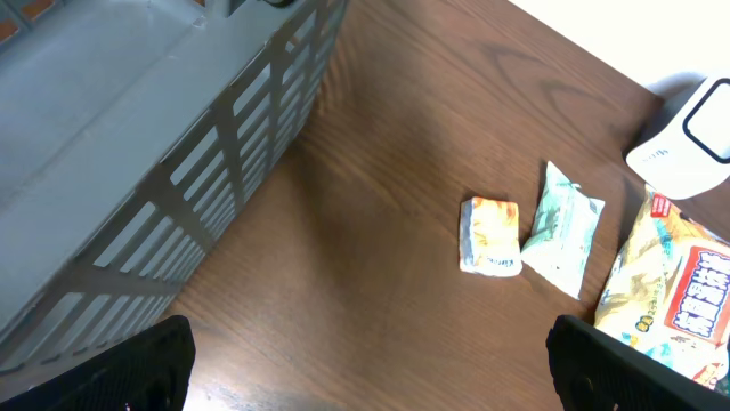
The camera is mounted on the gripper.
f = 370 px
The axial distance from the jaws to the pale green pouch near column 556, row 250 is 9 inches.
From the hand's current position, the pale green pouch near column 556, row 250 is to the right.
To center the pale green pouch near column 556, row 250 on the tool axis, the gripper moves 7 inches right and 5 inches down.
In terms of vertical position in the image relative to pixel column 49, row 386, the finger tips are further up.
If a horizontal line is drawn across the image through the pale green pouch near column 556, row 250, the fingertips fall below it.
